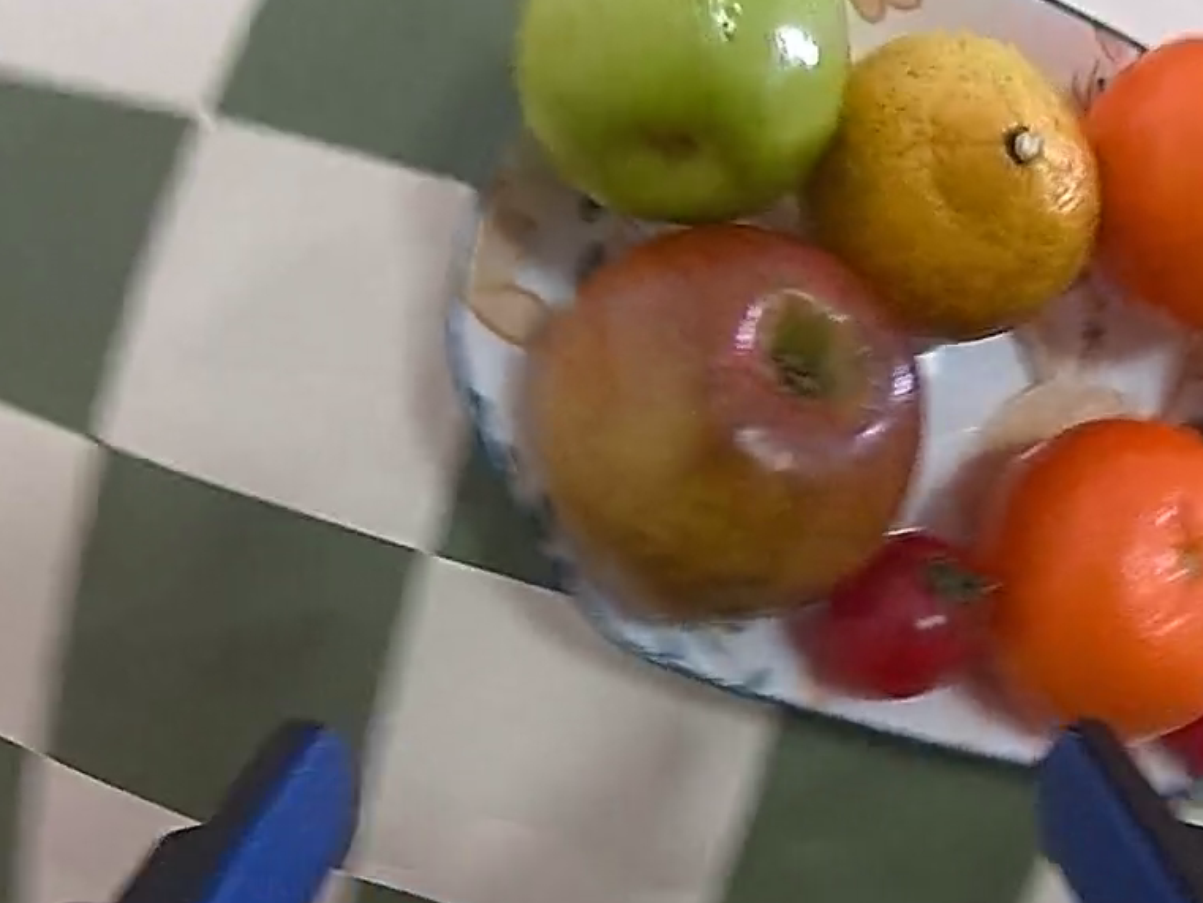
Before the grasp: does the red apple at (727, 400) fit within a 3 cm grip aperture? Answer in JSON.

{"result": false}

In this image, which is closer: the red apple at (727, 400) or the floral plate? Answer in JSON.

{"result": "red apple"}

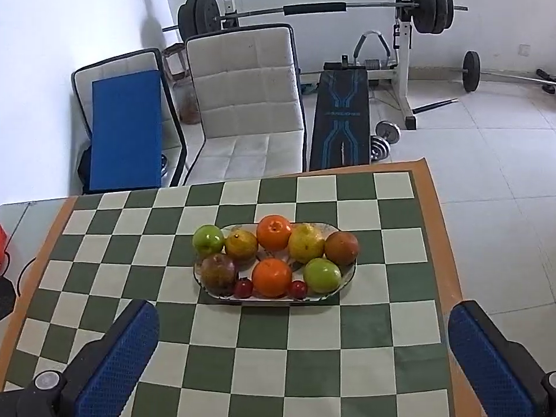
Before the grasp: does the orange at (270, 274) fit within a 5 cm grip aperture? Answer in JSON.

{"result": false}

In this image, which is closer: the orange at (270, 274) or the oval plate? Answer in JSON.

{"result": "orange"}

